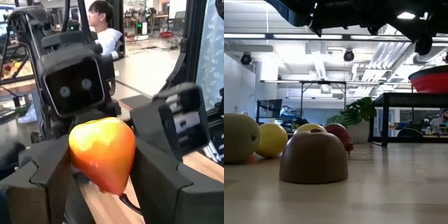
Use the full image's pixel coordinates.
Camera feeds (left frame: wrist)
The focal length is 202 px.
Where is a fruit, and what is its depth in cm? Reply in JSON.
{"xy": [103, 152], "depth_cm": 8.4}
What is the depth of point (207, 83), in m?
2.203
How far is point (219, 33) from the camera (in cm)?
196.1
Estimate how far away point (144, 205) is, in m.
0.084
